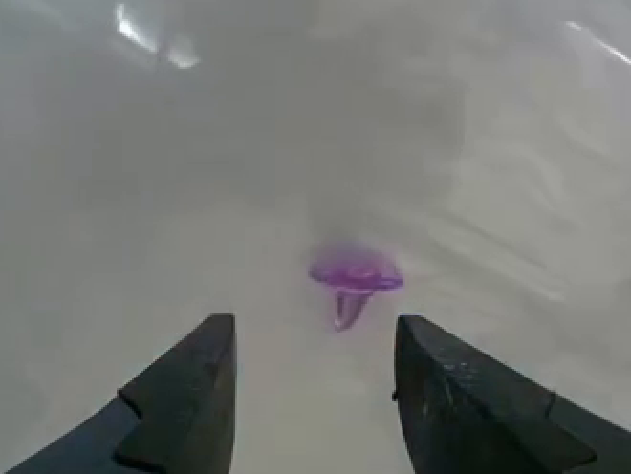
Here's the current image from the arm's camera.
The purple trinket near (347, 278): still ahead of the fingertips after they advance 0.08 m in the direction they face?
nope
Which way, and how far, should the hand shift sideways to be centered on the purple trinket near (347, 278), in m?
right by 0.009 m
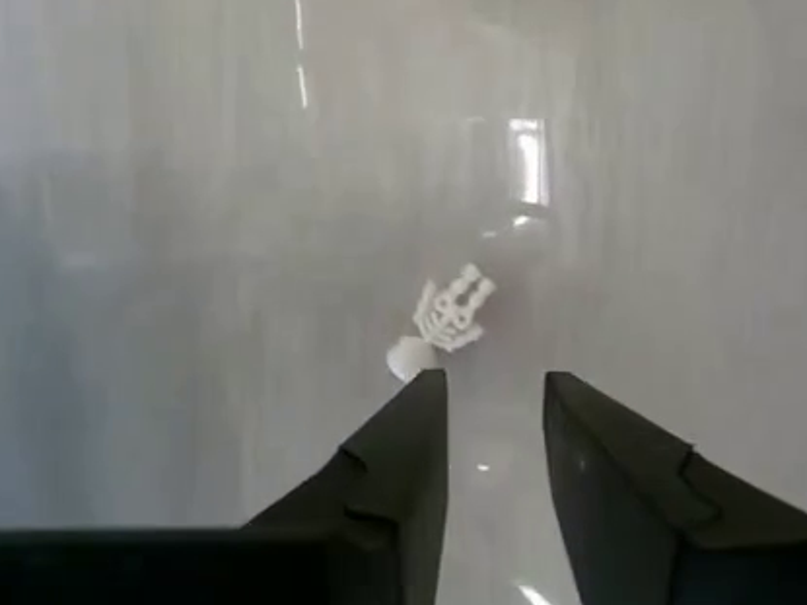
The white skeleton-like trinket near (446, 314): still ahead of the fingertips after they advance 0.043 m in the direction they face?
yep
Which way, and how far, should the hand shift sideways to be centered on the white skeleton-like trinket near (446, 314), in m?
left by 0.009 m
